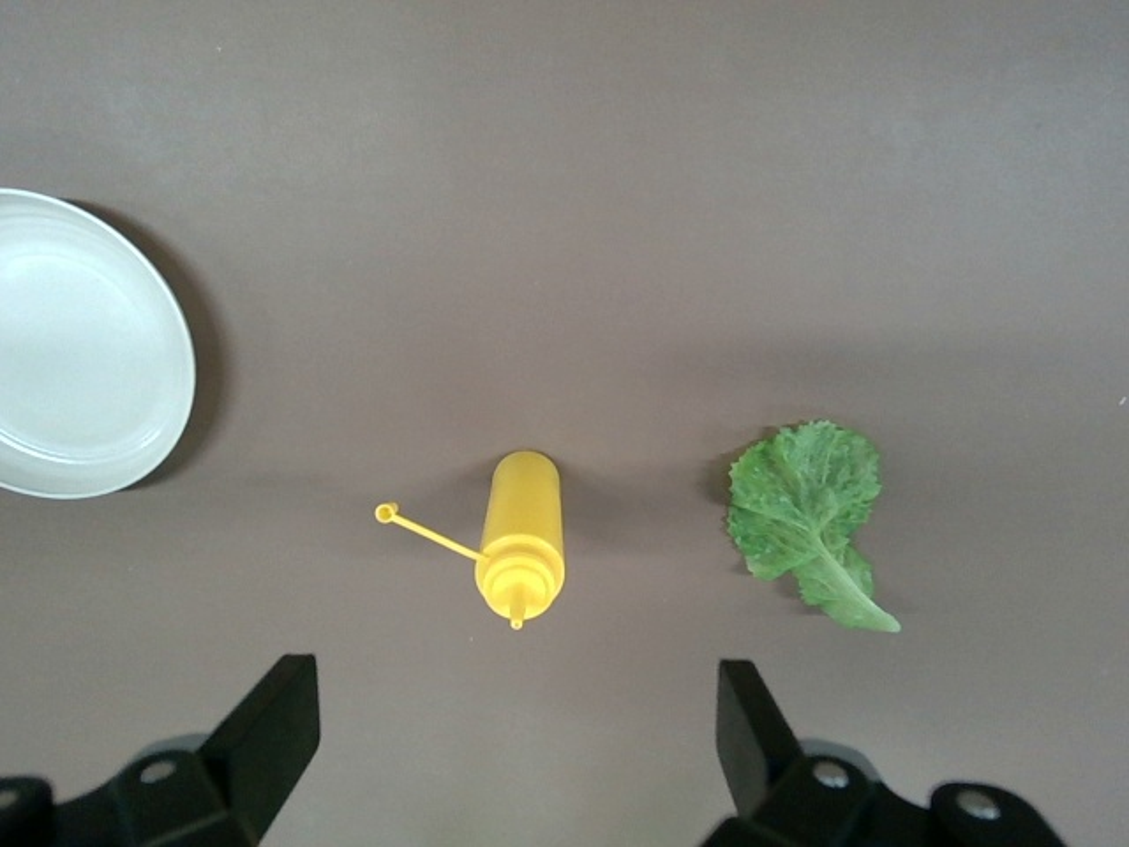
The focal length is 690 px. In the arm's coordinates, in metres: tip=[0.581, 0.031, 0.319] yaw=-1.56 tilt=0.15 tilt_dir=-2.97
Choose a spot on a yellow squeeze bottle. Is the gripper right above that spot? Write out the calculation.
Yellow squeeze bottle: pixel (519, 565)
Going straight down, the gripper lands at: (537, 393)
Error right in the picture: about -0.009 m
Error up in the picture: about -0.058 m
Picture right, in the arm's axes = (cos(yaw), sin(yaw)) = (cos(-1.56), sin(-1.56)) = (0.011, -1.000)
Picture up, in the arm's axes = (-sin(yaw), cos(yaw)) = (1.000, 0.011)
Move = error right * picture right + error up * picture up = -0.009 * (0.011, -1.000) + (-0.058) * (1.000, 0.011) = (-0.058, 0.008) m
Goal = tip + move = (0.581, 0.031) + (-0.058, 0.008) = (0.523, 0.039) m
Distance to move = sqrt((-0.058)^2 + 0.008^2) = 0.059 m
Lined up (within 0.02 m)? 0.059 >= 0.02, so no
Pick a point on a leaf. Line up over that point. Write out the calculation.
Leaf: pixel (805, 486)
Going straight down, the gripper lands at: (537, 393)
Error right in the picture: about 0.185 m
Error up in the picture: about -0.065 m
Picture right, in the arm's axes = (cos(yaw), sin(yaw)) = (cos(-1.56), sin(-1.56)) = (0.011, -1.000)
Picture up, in the arm's axes = (-sin(yaw), cos(yaw)) = (1.000, 0.011)
Move = error right * picture right + error up * picture up = 0.185 * (0.011, -1.000) + (-0.065) * (1.000, 0.011) = (-0.063, -0.186) m
Goal = tip + move = (0.581, 0.031) + (-0.063, -0.186) = (0.518, -0.155) m
Distance to move = sqrt((-0.063)^2 + (-0.186)^2) = 0.196 m
Lined up to begin with (within 0.02 m)? 0.196 >= 0.02, so no
